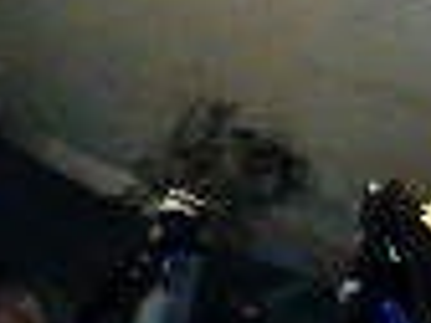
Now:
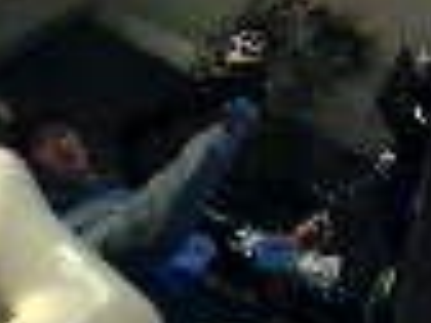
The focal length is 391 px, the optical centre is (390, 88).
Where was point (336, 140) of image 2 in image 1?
[272, 261]
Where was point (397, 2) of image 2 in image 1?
[324, 121]
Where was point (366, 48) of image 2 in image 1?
[297, 168]
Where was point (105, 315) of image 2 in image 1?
out of view
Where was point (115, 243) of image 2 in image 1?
out of view
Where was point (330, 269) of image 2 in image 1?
out of view
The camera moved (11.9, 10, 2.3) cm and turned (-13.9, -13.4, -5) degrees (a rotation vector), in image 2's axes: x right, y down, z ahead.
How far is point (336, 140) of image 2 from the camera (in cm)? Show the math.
Match in image 1: (272, 261)
Lens distortion: too large to triangulate
Depth by eye ≈ 271.2 cm
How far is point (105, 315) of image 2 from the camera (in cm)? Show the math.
Match in image 1: out of view, so can't triangulate
Depth by eye ≈ 20.4 cm
